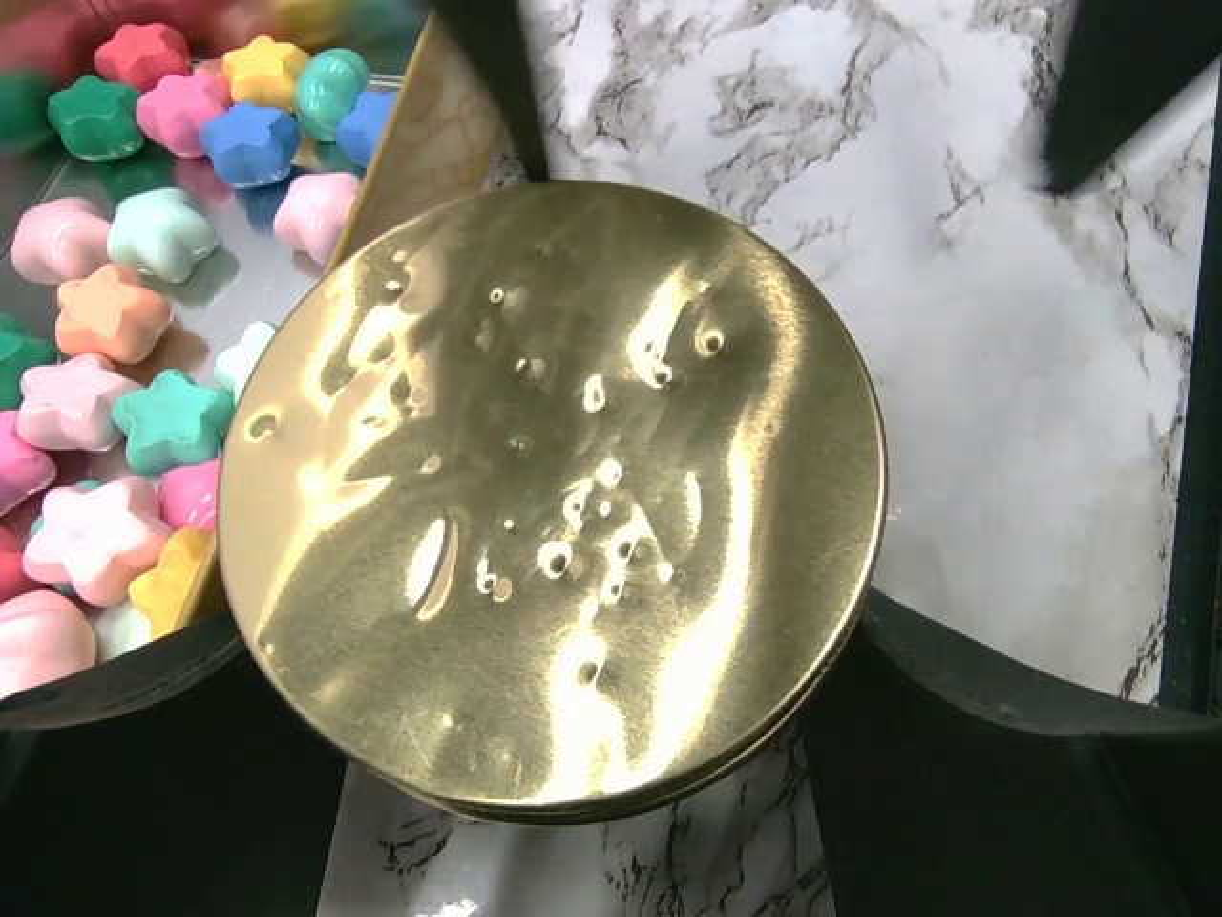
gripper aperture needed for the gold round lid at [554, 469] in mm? 79 mm
